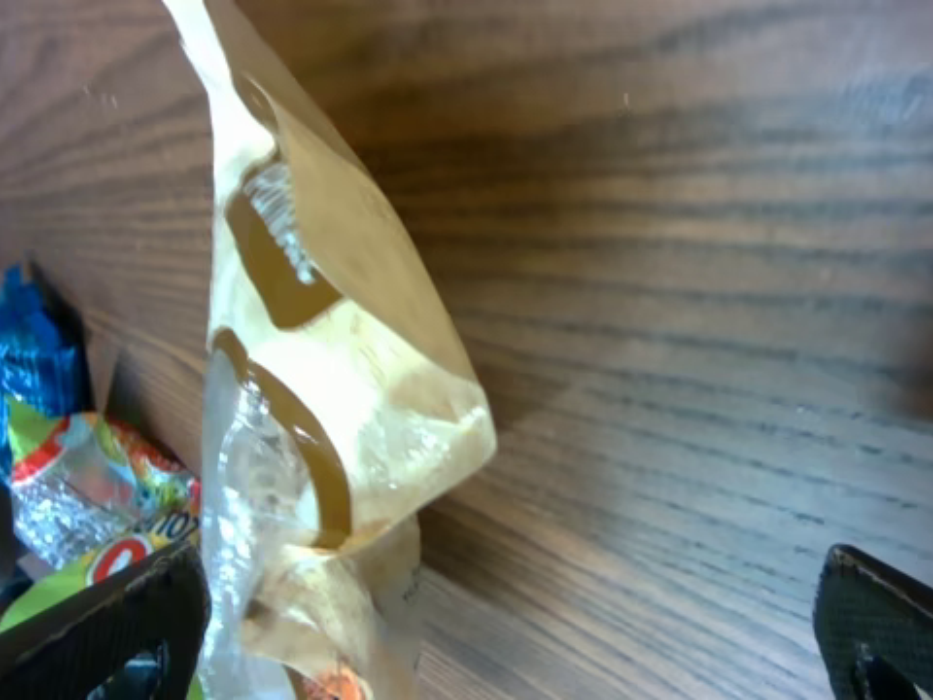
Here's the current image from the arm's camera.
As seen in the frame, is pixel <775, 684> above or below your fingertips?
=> below
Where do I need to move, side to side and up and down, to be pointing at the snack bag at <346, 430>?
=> 2.8cm left; 1.2cm up
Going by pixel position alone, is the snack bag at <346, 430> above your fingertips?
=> yes
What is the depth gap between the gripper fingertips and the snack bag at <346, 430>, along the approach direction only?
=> 2.2cm
